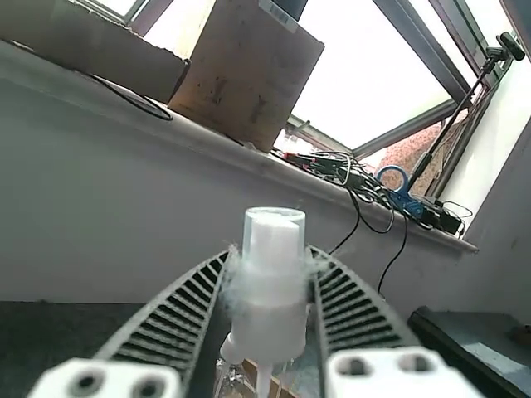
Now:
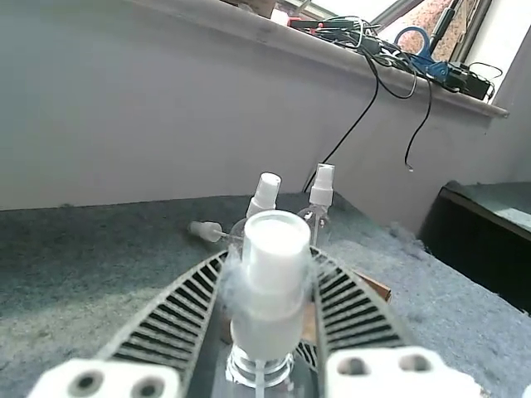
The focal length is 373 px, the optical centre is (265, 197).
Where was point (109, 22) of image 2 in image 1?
[129, 148]
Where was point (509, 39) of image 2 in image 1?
[481, 183]
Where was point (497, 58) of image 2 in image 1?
[467, 200]
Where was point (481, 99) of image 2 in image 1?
[453, 234]
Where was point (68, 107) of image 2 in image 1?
[72, 214]
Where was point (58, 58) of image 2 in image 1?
[75, 173]
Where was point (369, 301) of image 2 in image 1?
on the gripper
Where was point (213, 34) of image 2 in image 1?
[218, 163]
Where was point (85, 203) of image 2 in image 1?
[62, 303]
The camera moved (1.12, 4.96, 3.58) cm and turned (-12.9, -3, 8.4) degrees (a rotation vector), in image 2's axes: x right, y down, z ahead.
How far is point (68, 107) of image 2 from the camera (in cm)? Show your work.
Same point in image 1: (72, 214)
Lens distortion: small
Without the rotation = (72, 214) rotated by (12.9, 3, -8.4) degrees = (93, 157)
Parallax in y = 157 − 107 = 50 px
Pixels from centre = 157 − 197 = -40 px
Depth = (focal length × move down − pixels from centre × move ahead) / parallax = (373 × 4.96 − (-40) × 3.58) / 50 = (1850.08 − (-143.2)) / 50 = 1993.28 / 50 = 39.9 cm
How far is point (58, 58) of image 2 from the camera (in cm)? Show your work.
Same point in image 1: (75, 173)
Lens distortion: small
Without the rotation = (75, 173) rotated by (12.9, 3, -8.4) degrees = (86, 115)
Parallax in y = 115 − 58 = 57 px
Pixels from centre = 115 − 197 = -82 px
Depth = (focal length × move down − pixels from centre × move ahead) / parallax = (373 × 4.96 − (-82) × 3.58) / 57 = (1850.08 − (-293.56)) / 57 = 2143.64 / 57 = 37.6 cm
